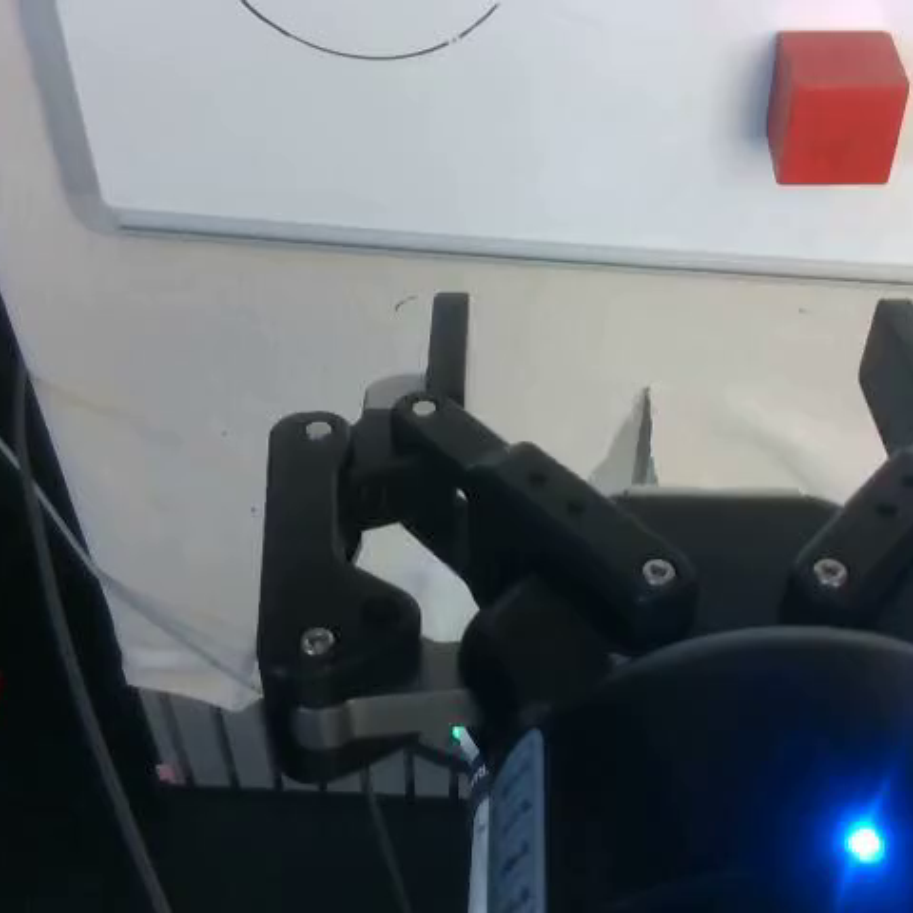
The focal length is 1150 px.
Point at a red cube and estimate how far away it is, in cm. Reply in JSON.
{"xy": [835, 107], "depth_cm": 49.5}
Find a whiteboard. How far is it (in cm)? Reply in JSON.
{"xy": [485, 134], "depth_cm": 56.7}
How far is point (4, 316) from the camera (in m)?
0.677
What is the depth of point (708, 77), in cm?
54.1
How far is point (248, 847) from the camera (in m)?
1.053
